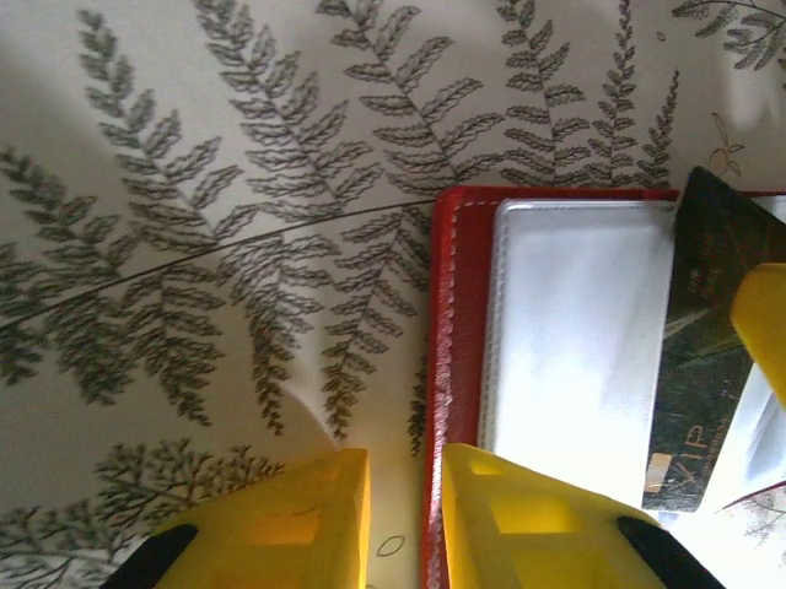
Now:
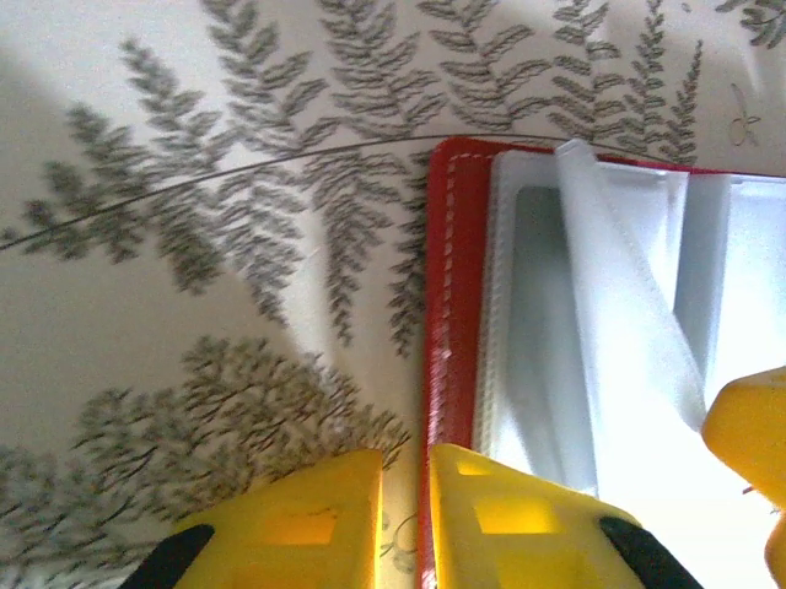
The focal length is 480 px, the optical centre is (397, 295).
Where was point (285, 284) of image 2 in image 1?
[205, 382]
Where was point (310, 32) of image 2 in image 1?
[219, 115]
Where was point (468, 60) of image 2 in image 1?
[406, 124]
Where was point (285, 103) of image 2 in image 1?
[193, 196]
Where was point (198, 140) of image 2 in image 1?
[97, 247]
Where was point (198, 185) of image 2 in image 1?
[99, 294]
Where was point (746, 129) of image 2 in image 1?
[727, 159]
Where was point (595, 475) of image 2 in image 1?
hidden
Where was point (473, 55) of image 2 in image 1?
[412, 118]
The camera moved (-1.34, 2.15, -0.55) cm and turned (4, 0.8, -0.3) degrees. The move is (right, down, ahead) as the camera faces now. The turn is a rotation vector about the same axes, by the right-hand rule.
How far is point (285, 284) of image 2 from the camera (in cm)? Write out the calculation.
In image 1: (205, 382)
Lens distortion: small
Without the rotation = (205, 382) rotated by (-4, -0.8, 0.3) degrees = (194, 417)
Disparity in y = 417 - 284 = 133 px
Pixels from centre = 417 - 295 = 122 px
Depth = (focal length * move down - pixels from centre * move ahead) / disparity = (480 * 2.15 - 122 * (-0.55)) / 133 = (1032 - (-67.1)) / 133 = 1099.1 / 133 = 8.3 cm
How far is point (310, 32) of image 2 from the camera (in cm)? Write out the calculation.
In image 1: (219, 115)
Lens distortion: small
Without the rotation = (219, 115) rotated by (-4, -0.8, 0.3) degrees = (216, 151)
Disparity in y = 151 - 32 = 119 px
Pixels from centre = 151 - 295 = -144 px
Depth = (focal length * move down - pixels from centre * move ahead) / disparity = (480 * 2.15 - (-144) * (-0.55)) / 119 = (1032 - 79.2) / 119 = 952.8 / 119 = 8.0 cm
